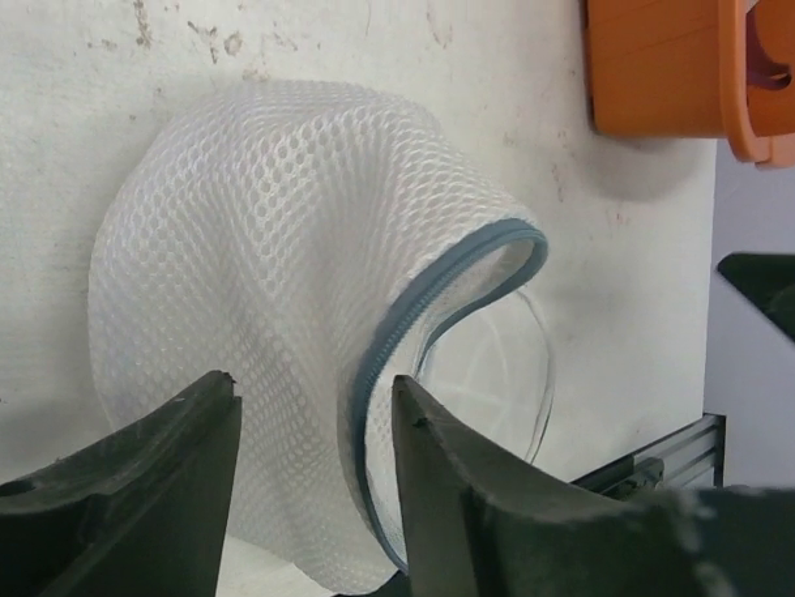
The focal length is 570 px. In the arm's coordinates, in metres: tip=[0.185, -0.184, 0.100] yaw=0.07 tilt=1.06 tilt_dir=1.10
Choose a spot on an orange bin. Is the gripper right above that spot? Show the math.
Orange bin: at (682, 52)
Spot straight below the gripper: (303, 383)
Gap right in the picture ≈ 0.318 m
Gap up in the picture ≈ 0.181 m
Picture right, in the arm's axes = (cos(yaw), sin(yaw)) = (cos(0.07), sin(0.07)) = (0.998, 0.070)
Picture up, in the arm's axes = (-sin(yaw), cos(yaw)) = (-0.070, 0.998)
Move = gap right × picture right + gap up × picture up = 0.318 × (0.998, 0.070) + 0.181 × (-0.070, 0.998) = (0.305, 0.203) m
Target = tip + move = (0.185, -0.184) + (0.305, 0.203) = (0.490, 0.019) m
Length of the move = √(0.305² + 0.203²) = 0.366 m
Lined up (within 0.02 m)? 0.366 ≥ 0.02, so no
